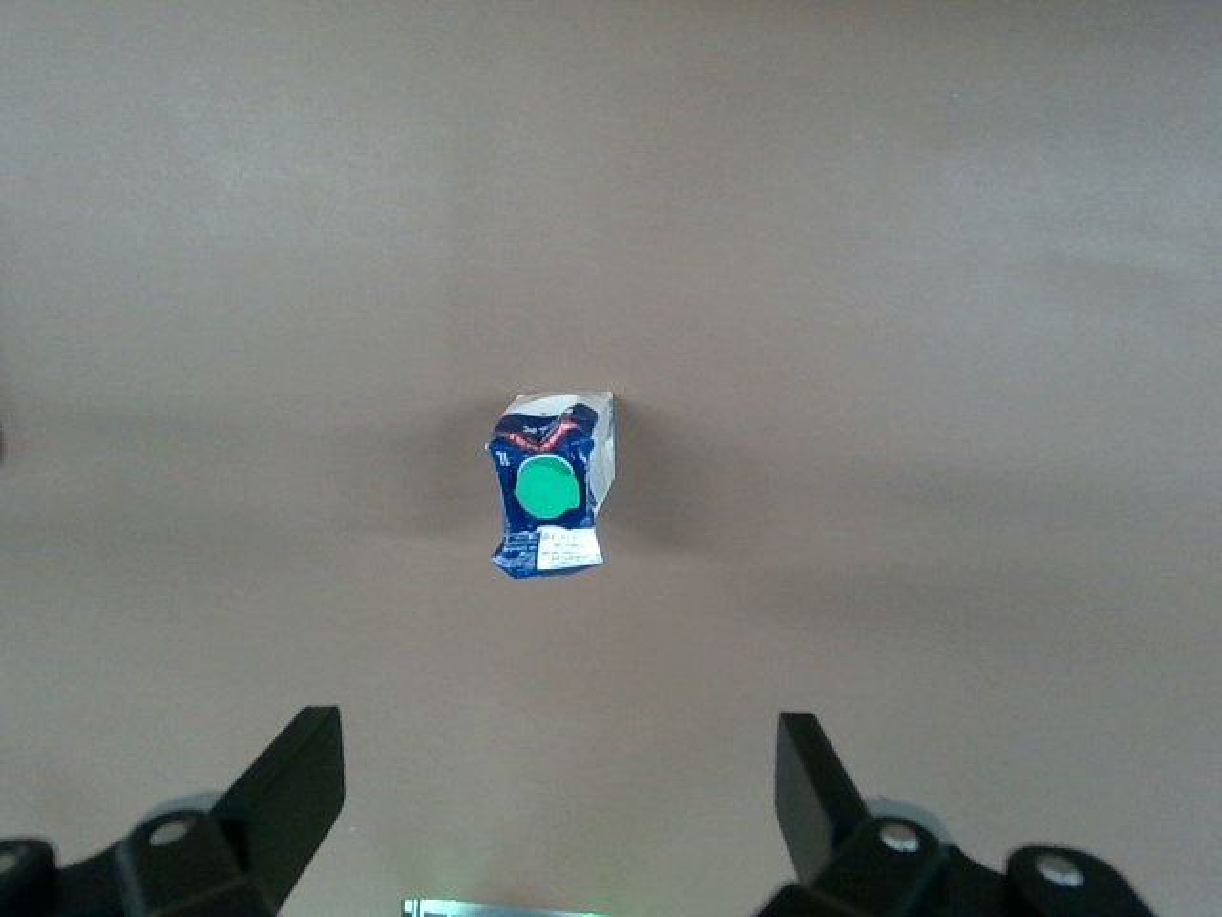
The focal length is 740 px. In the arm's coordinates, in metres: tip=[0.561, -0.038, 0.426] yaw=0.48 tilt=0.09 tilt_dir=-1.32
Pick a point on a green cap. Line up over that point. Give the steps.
Green cap: at (545, 488)
Going straight down, the gripper lands at: (603, 453)
Error right in the image ≈ -0.029 m
Error up in the image ≈ -0.001 m
Image right, in the arm's axes = (cos(yaw), sin(yaw)) = (cos(0.48), sin(0.48)) = (0.887, 0.462)
Image up, in the arm's axes = (-sin(yaw), cos(yaw)) = (-0.462, 0.887)
Move = error right × image right + error up × image up = -0.029 × (0.887, 0.462) + (-0.001) × (-0.462, 0.887) = (-0.025, -0.014) m
Goal = tip + move = (0.561, -0.038) + (-0.025, -0.014) = (0.536, -0.052) m
Length of the move = √((-0.025)² + (-0.014)²) = 0.029 m
Already lined up (within 0.02 m)? 0.029 ≥ 0.02, so no
